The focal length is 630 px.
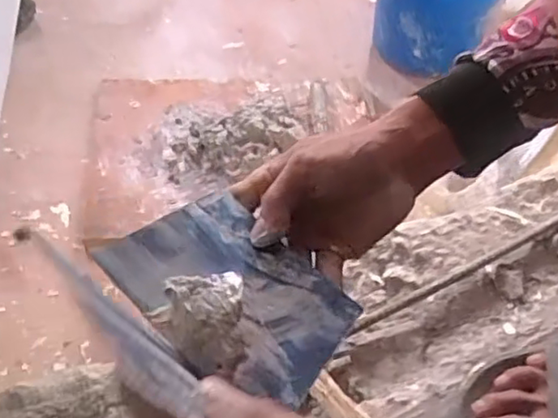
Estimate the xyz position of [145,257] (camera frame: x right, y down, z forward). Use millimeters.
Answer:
(-82, 29, 385)

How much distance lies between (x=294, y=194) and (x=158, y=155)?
25.65 inches

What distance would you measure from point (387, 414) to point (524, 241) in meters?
0.233

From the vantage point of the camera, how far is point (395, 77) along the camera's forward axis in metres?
1.204

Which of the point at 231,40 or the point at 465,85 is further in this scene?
the point at 231,40

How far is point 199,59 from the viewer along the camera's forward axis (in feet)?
3.915

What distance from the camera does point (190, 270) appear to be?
38.7 centimetres

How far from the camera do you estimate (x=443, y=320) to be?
1.945 ft

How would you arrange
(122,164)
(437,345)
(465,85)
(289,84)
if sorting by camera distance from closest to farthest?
1. (465,85)
2. (437,345)
3. (122,164)
4. (289,84)

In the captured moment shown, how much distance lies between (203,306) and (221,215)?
8.2cm

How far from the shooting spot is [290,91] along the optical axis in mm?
1137

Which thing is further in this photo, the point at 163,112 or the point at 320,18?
the point at 320,18

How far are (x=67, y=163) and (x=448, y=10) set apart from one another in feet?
2.286

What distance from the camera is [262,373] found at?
0.354 metres

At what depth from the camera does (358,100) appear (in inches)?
44.71

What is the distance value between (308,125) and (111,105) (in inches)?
13.75

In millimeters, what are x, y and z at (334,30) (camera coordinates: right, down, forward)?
(123, -396, 1379)

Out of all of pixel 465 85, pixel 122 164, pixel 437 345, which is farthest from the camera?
pixel 122 164

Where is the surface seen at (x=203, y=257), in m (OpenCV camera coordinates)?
(-0.047, 0.030, 0.392)

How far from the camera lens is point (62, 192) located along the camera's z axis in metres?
0.982

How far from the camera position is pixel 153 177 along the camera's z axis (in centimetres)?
98.4

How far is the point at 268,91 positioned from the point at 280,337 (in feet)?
2.679

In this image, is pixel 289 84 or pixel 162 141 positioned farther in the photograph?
pixel 289 84
